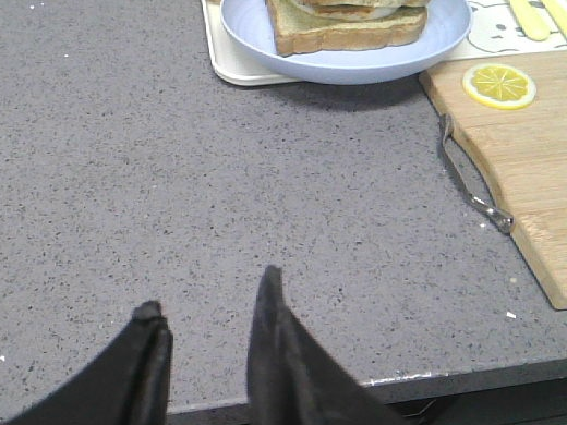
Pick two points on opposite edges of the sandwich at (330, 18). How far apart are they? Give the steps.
True size ~ 13.6 cm
Opposite edges: (270, 18), (425, 18)
Apparent size = 425 - 270 = 155 px
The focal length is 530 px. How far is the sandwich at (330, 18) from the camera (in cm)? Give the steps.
Distance from the camera = focal length * true size / apparent size = 530 * 13.6 / 155 = 46.5 cm
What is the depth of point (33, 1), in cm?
58.2
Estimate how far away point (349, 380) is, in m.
0.087
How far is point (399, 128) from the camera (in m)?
0.445
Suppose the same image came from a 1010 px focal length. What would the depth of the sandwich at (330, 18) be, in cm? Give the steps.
Distance from the camera = focal length * true size / apparent size = 1010 * 13.6 / 155 = 88.6 cm
